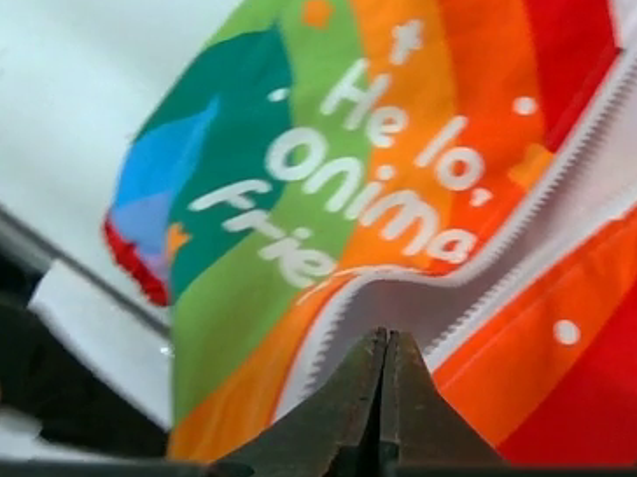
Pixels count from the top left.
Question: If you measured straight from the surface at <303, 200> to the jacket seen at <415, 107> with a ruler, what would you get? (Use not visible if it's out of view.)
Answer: Approximately 0.063 m.

